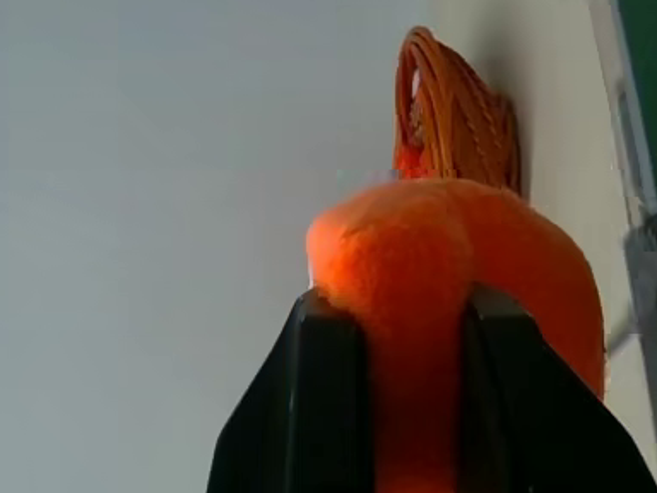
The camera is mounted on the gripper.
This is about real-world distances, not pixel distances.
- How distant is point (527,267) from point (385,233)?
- My estimate is 26 mm.
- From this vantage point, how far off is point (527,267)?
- 101 mm.
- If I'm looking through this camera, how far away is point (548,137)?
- I'd estimate 395 mm.
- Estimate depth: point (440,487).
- Depth: 86 mm.
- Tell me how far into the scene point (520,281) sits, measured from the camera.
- Somewhere near 99 mm.
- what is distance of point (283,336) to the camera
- The camera is 82 mm from point (283,336).
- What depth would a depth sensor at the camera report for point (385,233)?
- 88 mm.
